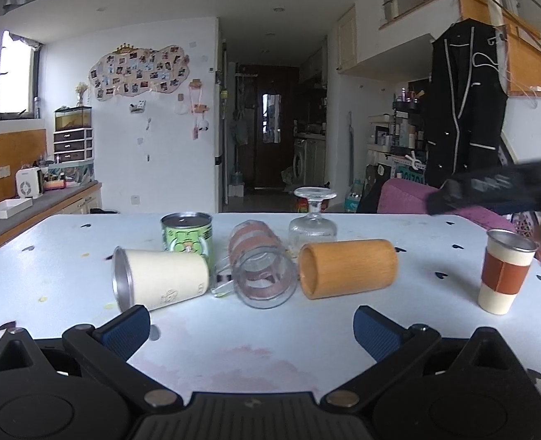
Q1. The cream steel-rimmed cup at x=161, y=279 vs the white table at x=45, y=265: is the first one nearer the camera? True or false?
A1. True.

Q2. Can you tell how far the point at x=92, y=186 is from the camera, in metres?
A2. 2.225 m.

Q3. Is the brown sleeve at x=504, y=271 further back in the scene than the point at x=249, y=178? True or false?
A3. False.

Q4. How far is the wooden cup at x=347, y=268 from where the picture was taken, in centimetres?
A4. 34.9 cm.

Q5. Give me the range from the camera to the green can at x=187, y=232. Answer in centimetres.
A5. 37.8 cm.

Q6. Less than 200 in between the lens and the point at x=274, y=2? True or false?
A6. True.

